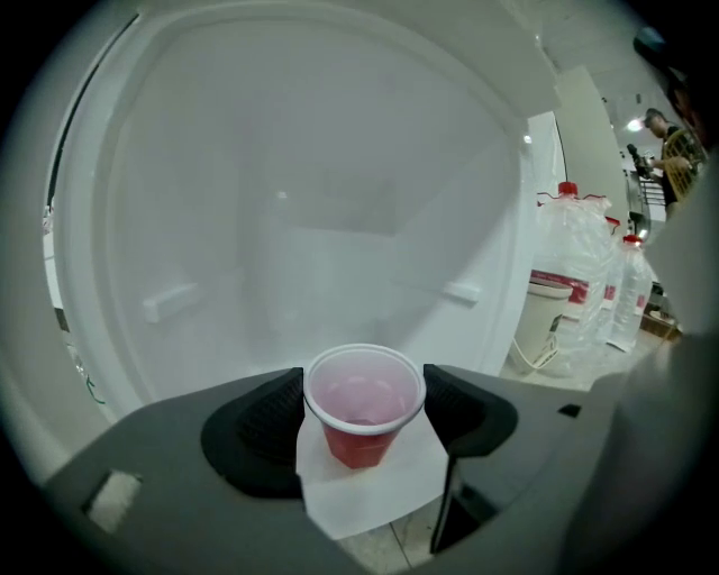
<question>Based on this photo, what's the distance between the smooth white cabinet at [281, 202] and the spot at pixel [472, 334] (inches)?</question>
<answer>9.8 inches</answer>
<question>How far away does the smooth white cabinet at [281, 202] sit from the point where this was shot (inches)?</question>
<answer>7.1 inches</answer>
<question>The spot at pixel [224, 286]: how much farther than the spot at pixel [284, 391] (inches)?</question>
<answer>3.9 inches</answer>
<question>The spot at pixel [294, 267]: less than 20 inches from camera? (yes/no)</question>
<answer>yes</answer>
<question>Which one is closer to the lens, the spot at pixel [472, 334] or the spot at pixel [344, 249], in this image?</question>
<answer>the spot at pixel [472, 334]</answer>
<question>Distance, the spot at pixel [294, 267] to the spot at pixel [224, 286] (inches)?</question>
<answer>3.5 inches</answer>
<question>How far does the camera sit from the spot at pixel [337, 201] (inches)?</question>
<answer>7.9 inches</answer>
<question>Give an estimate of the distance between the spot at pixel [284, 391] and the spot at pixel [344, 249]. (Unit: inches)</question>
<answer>7.2 inches</answer>
